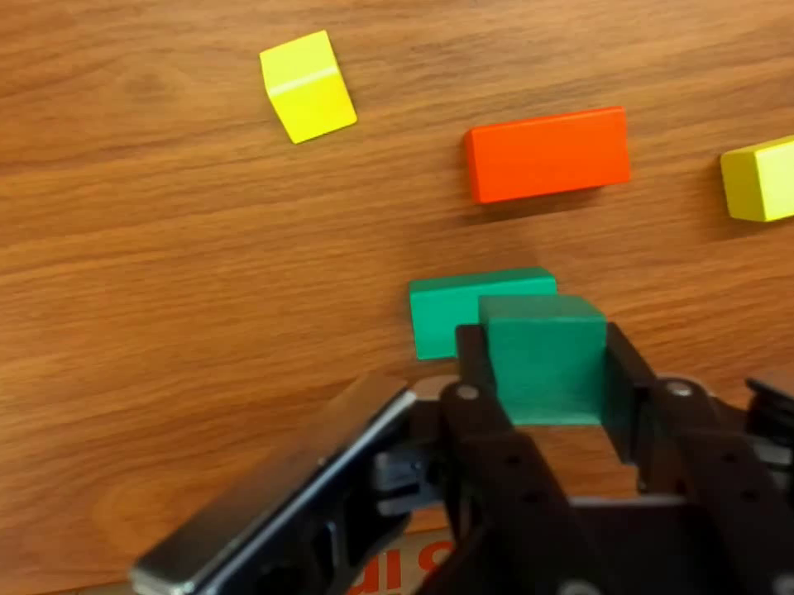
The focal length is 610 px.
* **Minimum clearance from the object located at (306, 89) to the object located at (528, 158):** 49 mm
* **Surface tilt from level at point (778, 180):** 2 deg
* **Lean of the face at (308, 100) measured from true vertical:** 44 deg
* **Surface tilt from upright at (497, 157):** 88 deg
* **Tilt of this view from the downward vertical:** 10 deg
